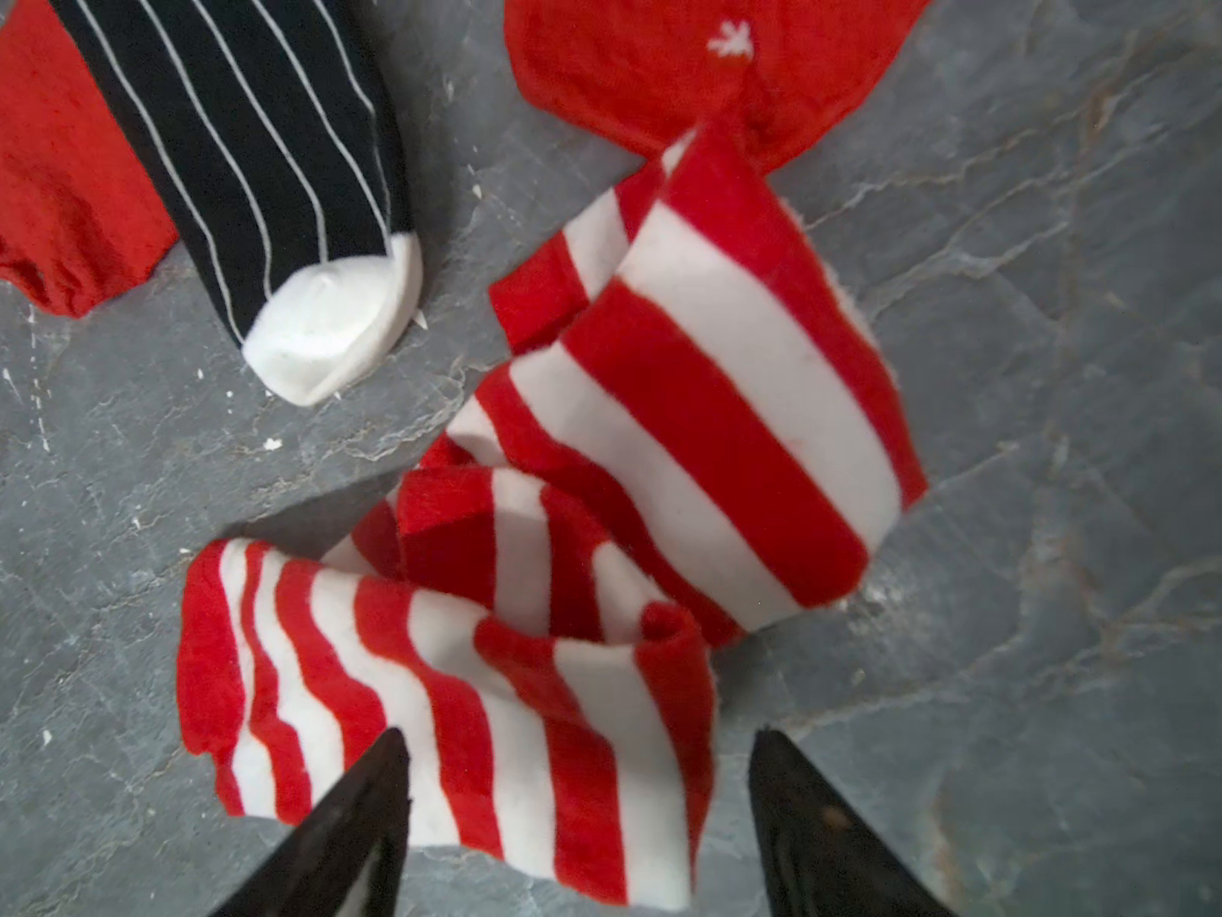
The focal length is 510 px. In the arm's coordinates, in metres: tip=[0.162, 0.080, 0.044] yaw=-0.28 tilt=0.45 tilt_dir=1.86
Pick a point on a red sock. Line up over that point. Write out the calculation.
Red sock: at (638, 68)
Spot straight below the gripper: (628, 658)
Offset right in the picture ≈ 0.002 m
Offset up in the picture ≈ 0.127 m
Picture right, in the arm's axes = (cos(yaw), sin(yaw)) = (cos(-0.28), sin(-0.28)) = (0.961, -0.276)
Picture up, in the arm's axes = (-sin(yaw), cos(yaw)) = (0.276, 0.961)
Move = offset right * picture right + offset up * picture up = 0.002 * (0.961, -0.276) + 0.127 * (0.276, 0.961) = (0.037, 0.121) m
Target = tip + move = (0.162, 0.080) + (0.037, 0.121) = (0.199, 0.201) m
Distance to move = sqrt(0.037^2 + 0.121^2) = 0.127 m
Already lined up (within 0.02 m)? 0.127 >= 0.02, so no
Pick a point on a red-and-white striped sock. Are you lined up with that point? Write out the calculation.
Red-and-white striped sock: at (664, 485)
Spot straight below the gripper: (628, 658)
Offset right in the picture ≈ 0.011 m
Offset up in the picture ≈ 0.047 m
Picture right, in the arm's axes = (cos(yaw), sin(yaw)) = (cos(-0.28), sin(-0.28)) = (0.961, -0.276)
Picture up, in the arm's axes = (-sin(yaw), cos(yaw)) = (0.276, 0.961)
Move = offset right * picture right + offset up * picture up = 0.011 * (0.961, -0.276) + 0.047 * (0.276, 0.961) = (0.024, 0.042) m
Target = tip + move = (0.162, 0.080) + (0.024, 0.042) = (0.186, 0.122) m
Distance to move = sqrt(0.024^2 + 0.042^2) = 0.048 m
Lined up (within 0.02 m)? 0.048 >= 0.02, so no
